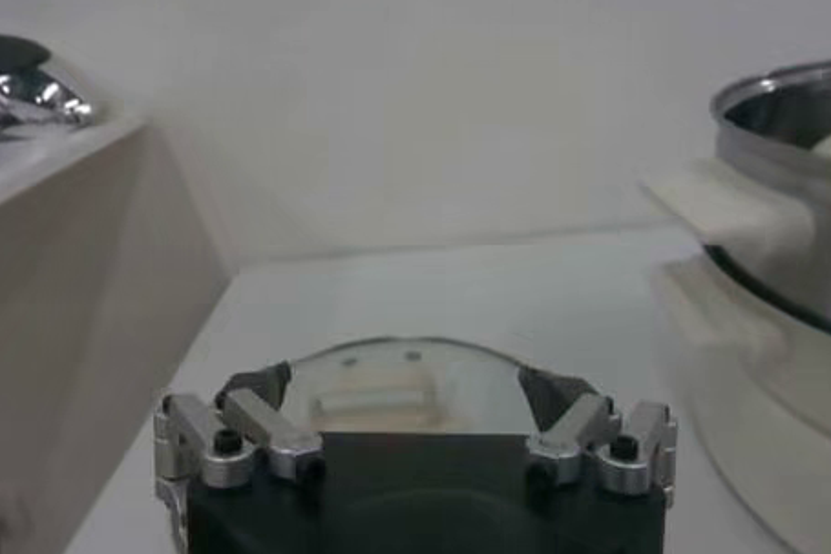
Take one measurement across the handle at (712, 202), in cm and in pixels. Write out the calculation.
True size ≈ 7.4 cm
Opposite edges: (662, 177), (804, 248)
Apparent size = √((804 − 662)² + (248 − 177)²) = 159 px
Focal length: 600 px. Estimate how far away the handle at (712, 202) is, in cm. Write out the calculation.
Depth = focal length × true size ÷ apparent size = 600 × 7.4 ÷ 159 = 27.9 cm
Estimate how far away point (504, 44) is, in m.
0.630
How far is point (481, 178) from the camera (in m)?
0.685
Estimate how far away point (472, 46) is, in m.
0.633
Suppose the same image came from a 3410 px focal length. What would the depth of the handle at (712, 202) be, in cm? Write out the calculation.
Depth = focal length × true size ÷ apparent size = 3410 × 7.4 ÷ 159 = 158.7 cm
